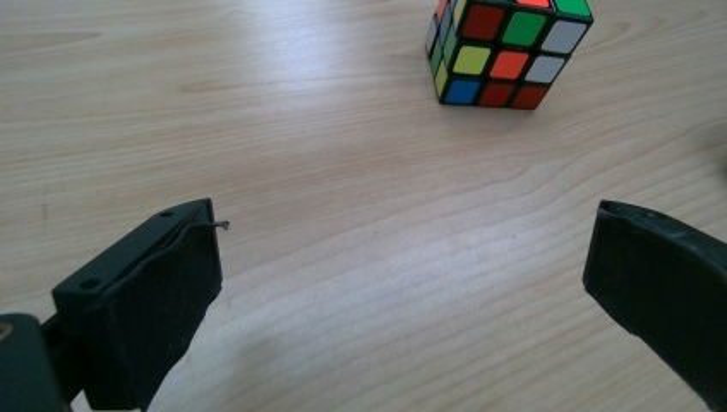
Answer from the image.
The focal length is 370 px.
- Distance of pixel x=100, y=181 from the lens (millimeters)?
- 152 mm
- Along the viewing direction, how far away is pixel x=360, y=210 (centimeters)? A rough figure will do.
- 16 cm
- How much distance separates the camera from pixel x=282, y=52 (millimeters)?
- 208 mm
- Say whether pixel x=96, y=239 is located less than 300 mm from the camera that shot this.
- yep
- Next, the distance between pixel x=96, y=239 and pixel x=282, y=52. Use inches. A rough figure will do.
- 5 in
